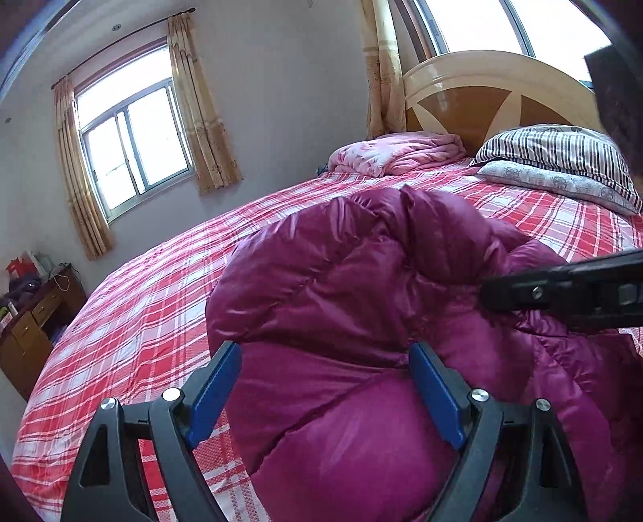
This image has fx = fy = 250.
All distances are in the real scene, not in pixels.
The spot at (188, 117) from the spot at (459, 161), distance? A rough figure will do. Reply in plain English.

The 3D distance between the spot at (188, 117) and the spot at (459, 161) comes to 189 cm.

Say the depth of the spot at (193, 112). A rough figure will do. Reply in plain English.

The spot at (193, 112) is at a depth of 141 cm.

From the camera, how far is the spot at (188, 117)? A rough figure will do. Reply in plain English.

The distance between the lens and the spot at (188, 117) is 142 cm.

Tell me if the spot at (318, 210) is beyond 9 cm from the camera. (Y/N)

Y

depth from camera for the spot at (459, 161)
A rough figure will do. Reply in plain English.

In camera coordinates, the spot at (459, 161) has a depth of 85 cm.

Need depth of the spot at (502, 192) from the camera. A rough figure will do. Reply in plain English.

From the lens, the spot at (502, 192) is about 48 cm away.

